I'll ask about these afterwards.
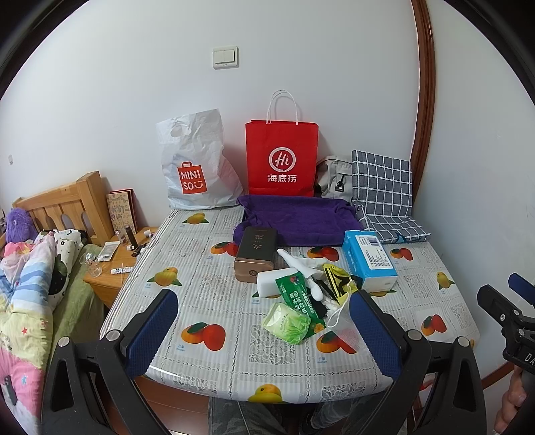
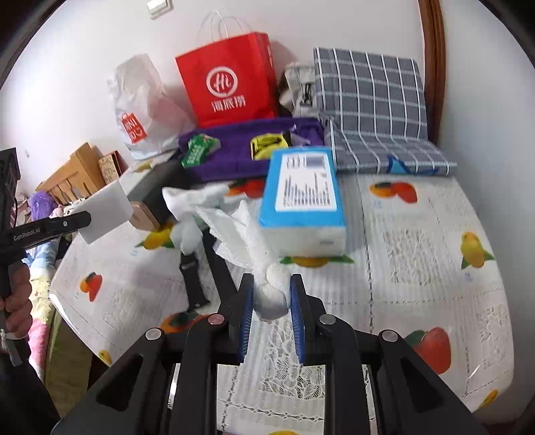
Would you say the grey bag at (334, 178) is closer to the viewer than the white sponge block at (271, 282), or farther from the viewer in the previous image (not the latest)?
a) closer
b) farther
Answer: b)
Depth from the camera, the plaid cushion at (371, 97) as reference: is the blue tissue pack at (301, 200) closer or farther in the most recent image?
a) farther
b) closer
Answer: b)
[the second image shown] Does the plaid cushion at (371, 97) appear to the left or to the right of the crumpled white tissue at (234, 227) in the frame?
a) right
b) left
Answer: a)
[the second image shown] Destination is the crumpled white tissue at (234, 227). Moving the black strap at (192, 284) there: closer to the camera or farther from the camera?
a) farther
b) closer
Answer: b)
